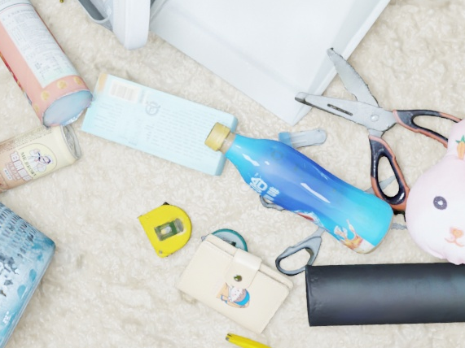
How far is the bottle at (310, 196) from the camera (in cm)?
82.7
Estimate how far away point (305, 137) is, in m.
0.86
